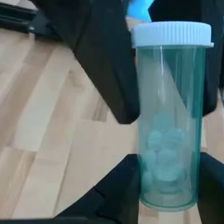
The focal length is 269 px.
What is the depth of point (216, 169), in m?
0.088
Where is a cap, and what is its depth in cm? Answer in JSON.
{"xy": [172, 36], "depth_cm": 8.0}
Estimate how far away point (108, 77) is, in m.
0.087
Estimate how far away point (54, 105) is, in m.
0.450
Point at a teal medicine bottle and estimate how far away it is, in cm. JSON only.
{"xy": [167, 126], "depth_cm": 8.9}
